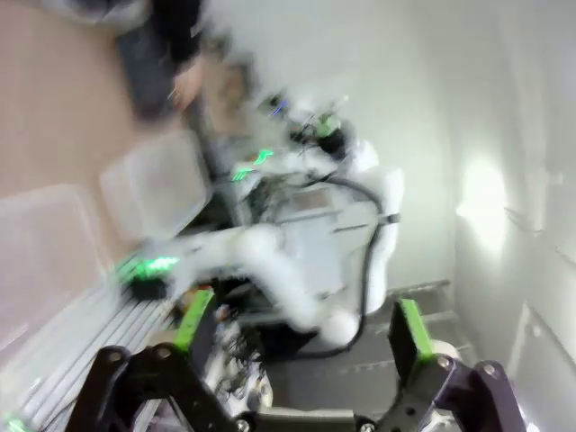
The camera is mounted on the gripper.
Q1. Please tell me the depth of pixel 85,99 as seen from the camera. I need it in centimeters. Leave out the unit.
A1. 56.3

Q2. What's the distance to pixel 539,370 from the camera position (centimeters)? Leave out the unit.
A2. 140.3

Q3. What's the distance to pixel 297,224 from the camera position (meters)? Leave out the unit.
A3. 2.062

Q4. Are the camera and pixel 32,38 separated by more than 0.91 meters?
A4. No.

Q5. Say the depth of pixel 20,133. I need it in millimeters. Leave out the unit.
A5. 390

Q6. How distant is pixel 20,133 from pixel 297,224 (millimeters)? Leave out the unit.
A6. 1752

